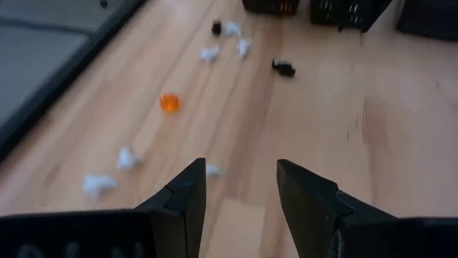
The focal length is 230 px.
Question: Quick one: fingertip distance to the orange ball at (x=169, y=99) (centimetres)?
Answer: Close to 20.4 cm.

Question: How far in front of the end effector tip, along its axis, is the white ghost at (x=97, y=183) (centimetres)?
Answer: Approximately 10.2 cm.

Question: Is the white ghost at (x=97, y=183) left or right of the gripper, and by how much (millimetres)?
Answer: Estimate: 144 mm left.

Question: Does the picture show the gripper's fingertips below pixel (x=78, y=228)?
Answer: No.

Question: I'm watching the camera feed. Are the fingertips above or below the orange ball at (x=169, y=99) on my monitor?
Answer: In the image, the fingertips are below the orange ball at (x=169, y=99).

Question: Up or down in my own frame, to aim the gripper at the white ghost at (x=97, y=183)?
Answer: It's down.

